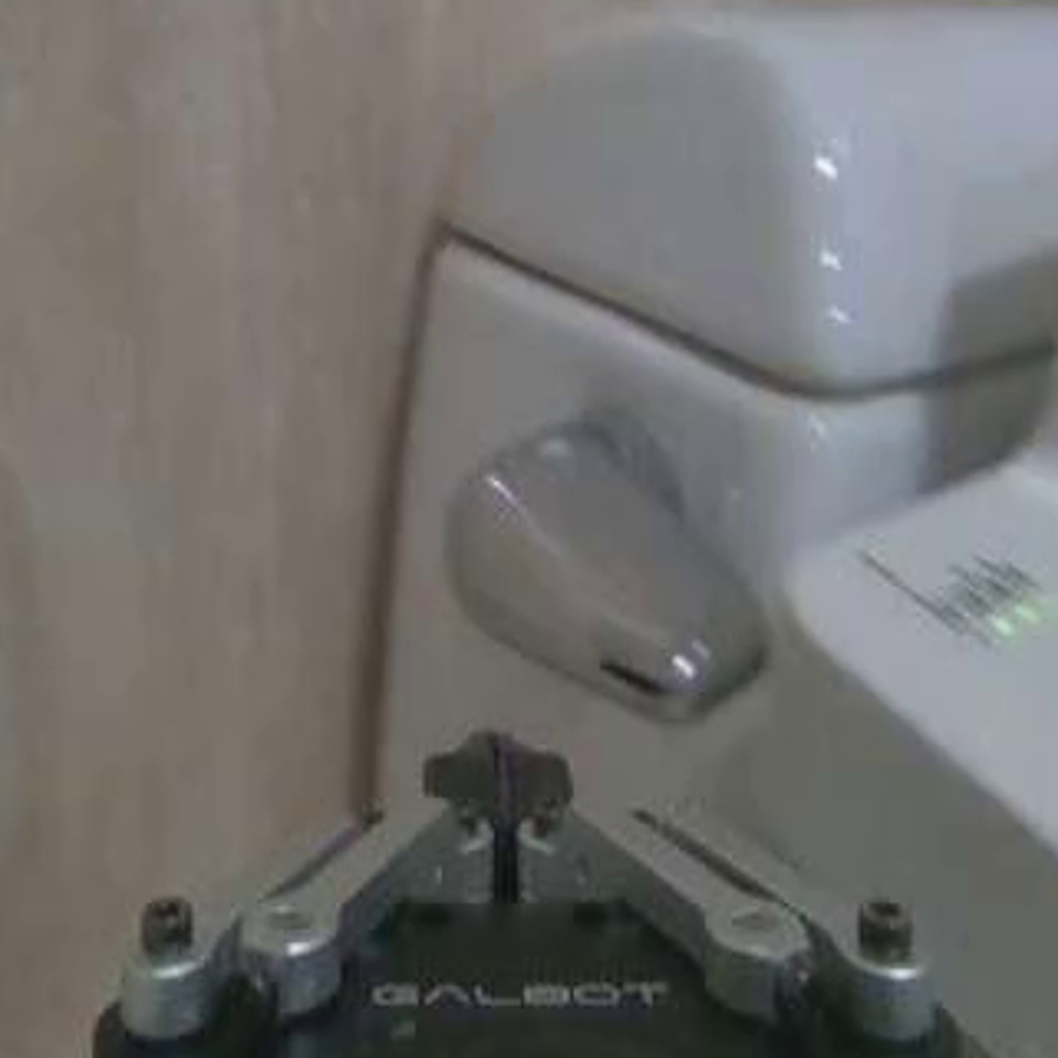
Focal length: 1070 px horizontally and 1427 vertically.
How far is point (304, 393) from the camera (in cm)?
36.2
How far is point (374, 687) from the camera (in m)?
0.40
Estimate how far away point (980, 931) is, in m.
0.15
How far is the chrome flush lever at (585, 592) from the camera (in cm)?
23.5
